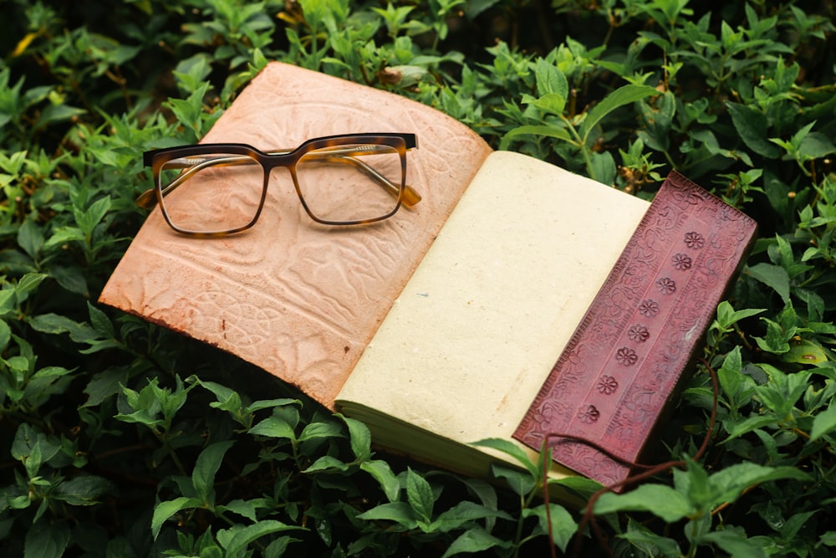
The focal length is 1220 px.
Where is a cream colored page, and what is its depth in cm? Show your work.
Position in the image: (495, 299)
Opposite edges: (402, 417), (588, 179)
Size in the image = √((588 − 402)² + (417 − 179)²) = 302 px
Real size ≈ 15.1 cm
Depth = focal length × real size ÷ size in the image = 1220 × 15.1 ÷ 302 = 61.0 cm
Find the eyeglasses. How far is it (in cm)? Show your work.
Position in the image: (312, 171)
Opposite edges: (136, 198), (405, 173)
Size in the image = √((405 − 136)² + (198 − 173)²) = 270 px
Real size ≈ 14.3 cm
Depth = focal length × real size ÷ size in the image = 1220 × 14.3 ÷ 270 = 64.6 cm
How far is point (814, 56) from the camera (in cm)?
76.8
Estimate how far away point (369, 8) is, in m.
0.800
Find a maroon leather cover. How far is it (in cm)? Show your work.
Position in the image: (639, 333)
Opposite edges: (564, 463), (715, 197)
Size in the image = √((715 − 564)² + (463 − 197)²) = 306 px
Real size ≈ 14.9 cm
Depth = focal length × real size ÷ size in the image = 1220 × 14.9 ÷ 306 = 59.4 cm
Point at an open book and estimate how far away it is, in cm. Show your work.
Position in the image: (396, 279)
Opposite edges: (135, 238), (712, 314)
Size in the image = √((712 − 135)² + (314 − 238)²) = 582 px
Real size ≈ 29.5 cm
Depth = focal length × real size ÷ size in the image = 1220 × 29.5 ÷ 582 = 61.8 cm
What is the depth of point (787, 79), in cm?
69.4
